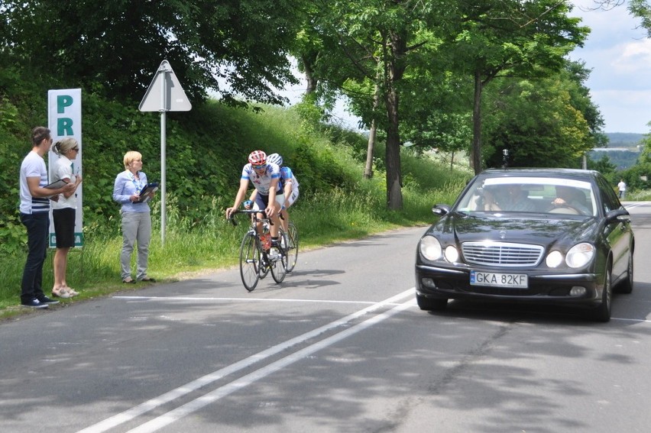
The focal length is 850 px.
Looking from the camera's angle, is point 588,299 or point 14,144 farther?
point 14,144

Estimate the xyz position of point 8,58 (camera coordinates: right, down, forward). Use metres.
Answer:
(-7.21, -3.60, 19.39)

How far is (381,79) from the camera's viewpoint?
25.8 meters

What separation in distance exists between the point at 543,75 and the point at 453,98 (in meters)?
8.77

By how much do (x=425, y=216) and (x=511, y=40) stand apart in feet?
29.3

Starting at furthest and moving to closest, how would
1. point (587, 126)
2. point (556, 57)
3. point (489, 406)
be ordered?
1. point (587, 126)
2. point (556, 57)
3. point (489, 406)

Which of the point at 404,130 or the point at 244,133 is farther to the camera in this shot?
the point at 404,130

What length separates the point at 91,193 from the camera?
15.7 m

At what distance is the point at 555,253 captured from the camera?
8250 millimetres

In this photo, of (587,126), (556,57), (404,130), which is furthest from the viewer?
(587,126)

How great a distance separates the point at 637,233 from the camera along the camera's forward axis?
22.7 metres

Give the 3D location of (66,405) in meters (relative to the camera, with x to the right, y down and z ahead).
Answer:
(-1.63, 1.19, 5.35)

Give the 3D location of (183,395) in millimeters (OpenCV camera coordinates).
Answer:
(-927, 1175, 5570)

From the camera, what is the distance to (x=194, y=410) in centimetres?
523

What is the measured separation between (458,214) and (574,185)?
1.40 metres

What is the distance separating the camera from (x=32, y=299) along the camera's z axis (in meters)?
9.22

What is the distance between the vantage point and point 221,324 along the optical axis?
8.34m

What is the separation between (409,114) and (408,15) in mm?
4424

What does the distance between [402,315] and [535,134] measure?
59.2m

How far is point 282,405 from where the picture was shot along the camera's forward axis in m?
5.36

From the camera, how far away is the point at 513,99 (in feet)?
201

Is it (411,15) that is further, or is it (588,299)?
(411,15)

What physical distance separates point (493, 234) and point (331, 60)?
17517 millimetres
